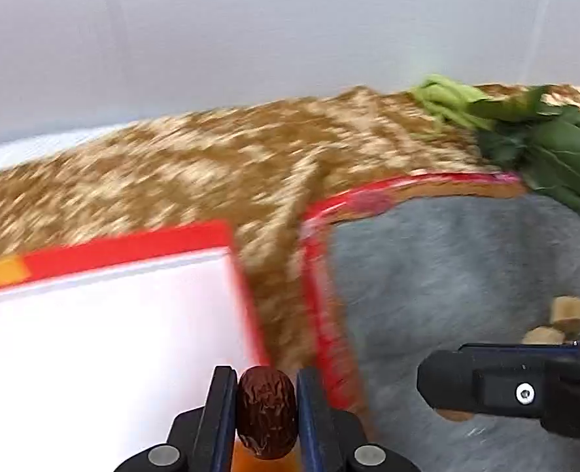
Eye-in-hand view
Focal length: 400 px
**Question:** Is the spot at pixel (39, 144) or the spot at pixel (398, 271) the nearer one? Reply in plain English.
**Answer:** I'd say the spot at pixel (398, 271).

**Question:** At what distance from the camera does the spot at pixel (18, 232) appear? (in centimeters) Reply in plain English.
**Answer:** The depth is 23.4 cm.

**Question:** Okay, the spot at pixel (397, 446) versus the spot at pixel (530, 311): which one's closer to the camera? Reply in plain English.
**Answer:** That would be the spot at pixel (397, 446).

